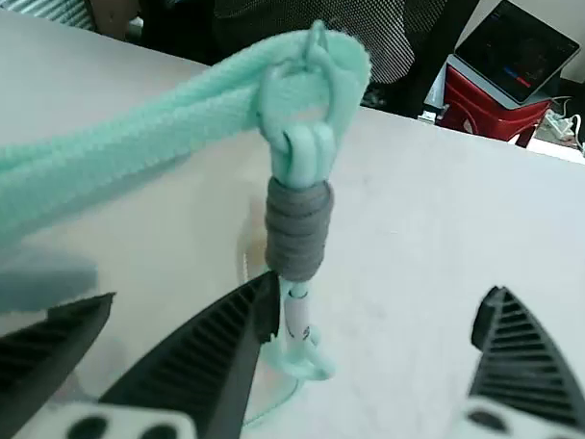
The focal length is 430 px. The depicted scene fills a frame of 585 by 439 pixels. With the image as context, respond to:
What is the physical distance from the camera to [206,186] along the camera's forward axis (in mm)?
369

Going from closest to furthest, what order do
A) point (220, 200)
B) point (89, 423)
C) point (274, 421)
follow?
point (89, 423), point (274, 421), point (220, 200)

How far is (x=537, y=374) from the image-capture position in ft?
0.268

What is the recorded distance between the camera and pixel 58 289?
292 mm

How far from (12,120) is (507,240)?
1.459ft

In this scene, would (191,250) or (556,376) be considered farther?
(191,250)

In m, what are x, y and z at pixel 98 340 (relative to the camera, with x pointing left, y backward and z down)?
(0.120, -0.276, 0.075)

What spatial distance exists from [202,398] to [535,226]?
404 millimetres

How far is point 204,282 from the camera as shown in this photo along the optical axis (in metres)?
0.312

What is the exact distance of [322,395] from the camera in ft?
0.908

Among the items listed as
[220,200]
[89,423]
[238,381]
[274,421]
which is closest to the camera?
[89,423]

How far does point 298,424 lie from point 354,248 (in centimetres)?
14.2

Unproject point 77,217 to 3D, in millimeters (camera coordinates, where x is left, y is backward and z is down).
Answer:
(159, -329, -2)

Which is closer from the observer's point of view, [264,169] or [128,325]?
[128,325]

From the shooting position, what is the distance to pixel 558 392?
77 millimetres

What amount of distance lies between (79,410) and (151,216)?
27.3 centimetres

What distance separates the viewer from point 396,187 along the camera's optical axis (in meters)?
0.407

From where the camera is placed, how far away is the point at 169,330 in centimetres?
28.6

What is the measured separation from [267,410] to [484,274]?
0.212 m

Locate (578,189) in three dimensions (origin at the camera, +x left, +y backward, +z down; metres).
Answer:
(-0.306, -0.453, -0.032)

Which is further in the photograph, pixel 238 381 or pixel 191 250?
pixel 191 250

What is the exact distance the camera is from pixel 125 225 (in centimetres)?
33.1

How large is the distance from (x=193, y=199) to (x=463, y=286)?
23.1cm
